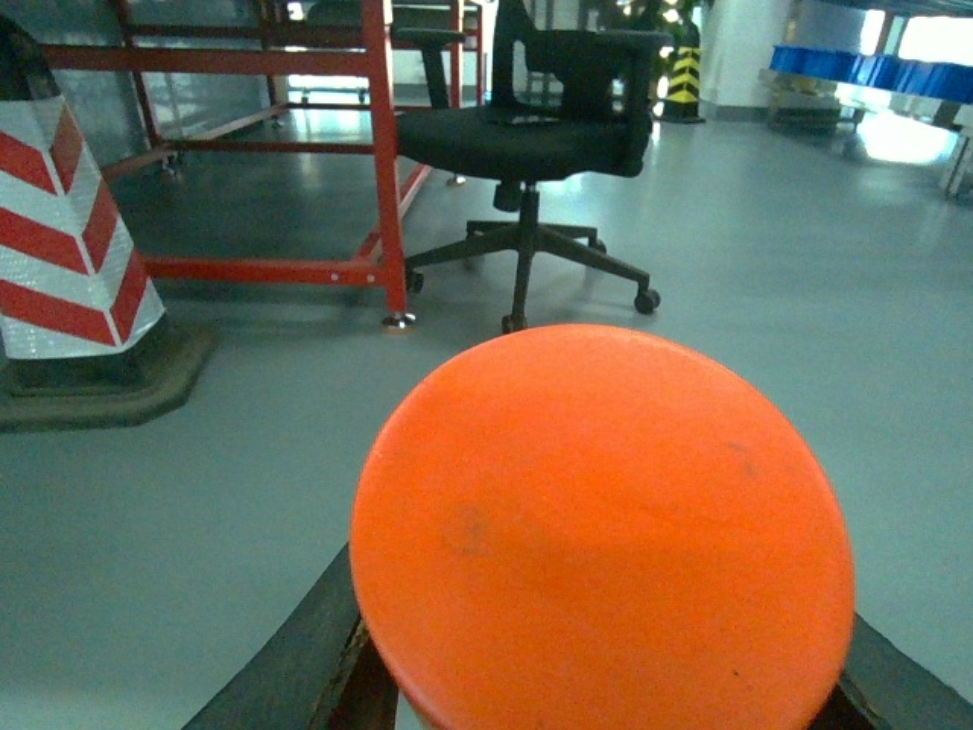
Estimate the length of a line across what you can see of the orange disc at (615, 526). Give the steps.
True size ≈ 5.1 cm
Endpoints: (351, 526), (844, 526)
Size in pixels = 844 - 351 = 493 px
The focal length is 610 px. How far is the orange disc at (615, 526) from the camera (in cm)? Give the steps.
Depth = focal length × true size / size in pixels = 610 × 5.1 / 493 = 6.3 cm
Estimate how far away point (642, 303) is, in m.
1.54
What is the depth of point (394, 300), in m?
1.40
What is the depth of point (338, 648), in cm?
6.5
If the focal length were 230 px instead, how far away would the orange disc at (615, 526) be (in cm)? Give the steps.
Depth = focal length × true size / size in pixels = 230 × 5.1 / 493 = 2.4 cm
